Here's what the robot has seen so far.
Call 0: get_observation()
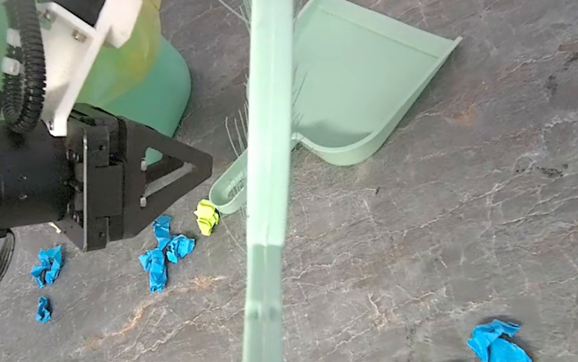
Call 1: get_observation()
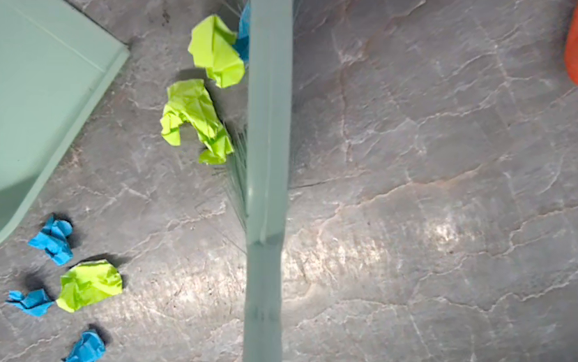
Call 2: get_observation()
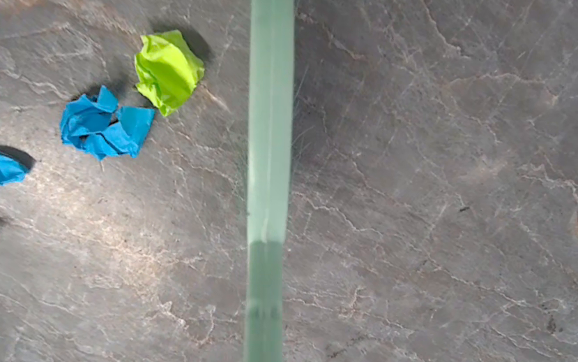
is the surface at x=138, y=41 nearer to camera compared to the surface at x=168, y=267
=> yep
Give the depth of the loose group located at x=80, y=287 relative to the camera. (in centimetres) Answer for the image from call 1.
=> 25.1cm
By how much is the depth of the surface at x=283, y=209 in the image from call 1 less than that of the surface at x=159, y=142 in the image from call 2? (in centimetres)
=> 12.4cm
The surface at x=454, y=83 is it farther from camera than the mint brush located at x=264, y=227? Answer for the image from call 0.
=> yep
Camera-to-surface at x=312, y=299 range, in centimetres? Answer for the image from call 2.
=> 27.8cm
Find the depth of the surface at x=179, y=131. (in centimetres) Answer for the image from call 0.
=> 47.8cm
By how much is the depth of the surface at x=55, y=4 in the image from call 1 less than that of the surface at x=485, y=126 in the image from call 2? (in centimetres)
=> 3.8cm
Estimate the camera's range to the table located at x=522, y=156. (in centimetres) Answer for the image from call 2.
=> 26.5cm
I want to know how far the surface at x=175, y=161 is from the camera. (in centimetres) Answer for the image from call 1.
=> 23.4cm
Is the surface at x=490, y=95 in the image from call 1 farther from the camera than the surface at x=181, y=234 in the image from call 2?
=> nope
